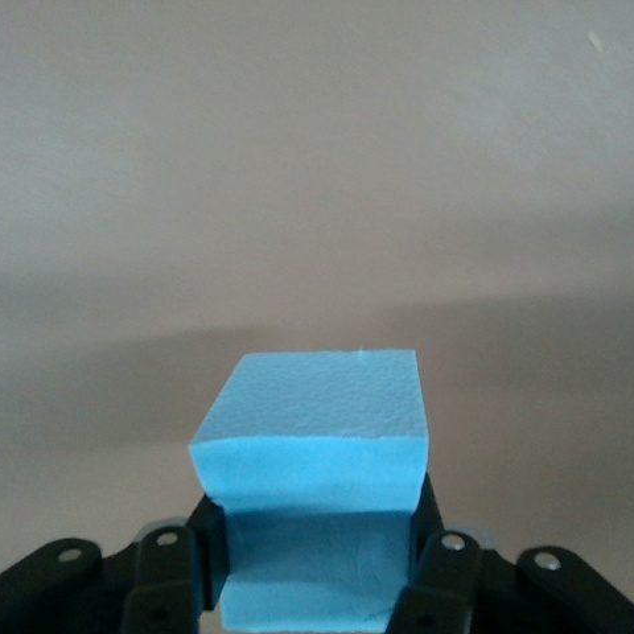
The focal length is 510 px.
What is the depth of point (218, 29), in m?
0.290
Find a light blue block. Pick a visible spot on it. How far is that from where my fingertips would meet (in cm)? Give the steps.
Where the fingertips would meet: pixel (323, 516), depth: about 16.4 cm
Light blue block: pixel (308, 448), depth: about 12.5 cm
Ahead = object depth - fingertip depth = 12.5 - 16.4 = -3.9 cm
Right of the fingertips: about -0.1 cm
Down from the fingertips: about -3.2 cm
Distance = sqrt(ahead^2 + right^2 + down^2) = sqrt((-3.9)^2 + (-0.1)^2 + (-3.2)^2) = 5.0 cm
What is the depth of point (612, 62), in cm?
30.6
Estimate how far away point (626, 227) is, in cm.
33.0
